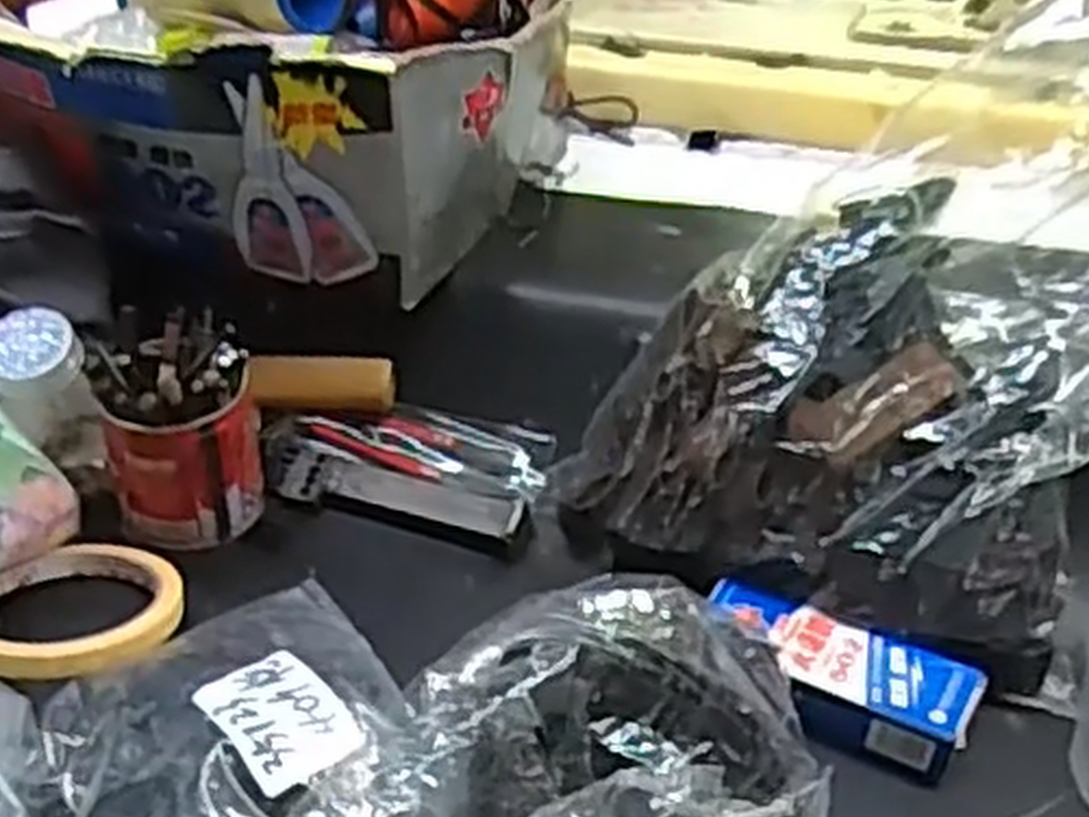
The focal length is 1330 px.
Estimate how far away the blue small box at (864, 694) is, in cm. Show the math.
Endpoints: (709, 597), (984, 698)
True span: about 11.1 cm
Span in pixels = sqrt((984 - 709)^2 + (698 - 597)^2) = 293 px
Depth = focal length * true span / span in pixels = 1330 * 11.1 / 293 = 50.4 cm
